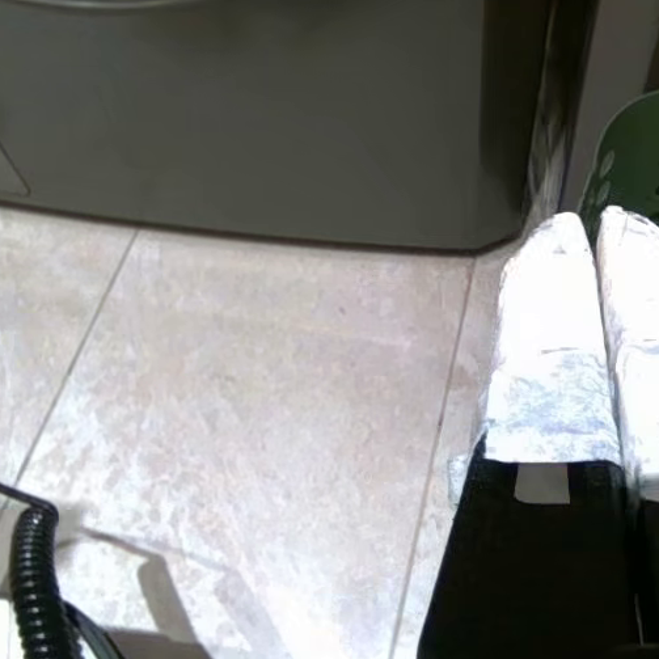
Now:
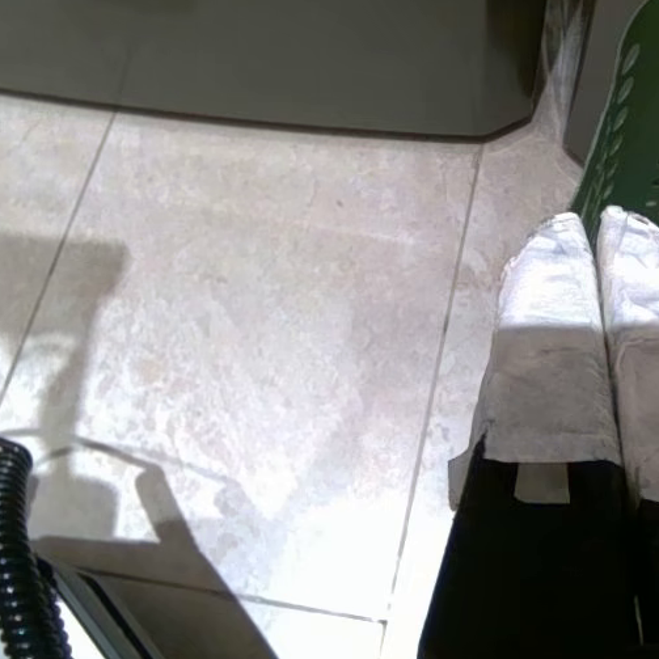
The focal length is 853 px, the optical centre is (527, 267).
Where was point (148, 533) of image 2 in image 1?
[148, 622]
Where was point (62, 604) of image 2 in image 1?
[84, 644]
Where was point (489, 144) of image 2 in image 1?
[481, 258]
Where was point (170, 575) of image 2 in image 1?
out of view
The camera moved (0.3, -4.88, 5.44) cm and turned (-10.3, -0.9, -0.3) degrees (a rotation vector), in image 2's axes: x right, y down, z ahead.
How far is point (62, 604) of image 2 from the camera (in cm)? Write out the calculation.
Same point in image 1: (84, 644)
Lens distortion: too large to triangulate
Depth ≈ 38.6 cm
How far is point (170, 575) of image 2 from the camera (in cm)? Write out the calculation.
Same point in image 1: out of view, so can't triangulate
Depth ≈ 61.7 cm
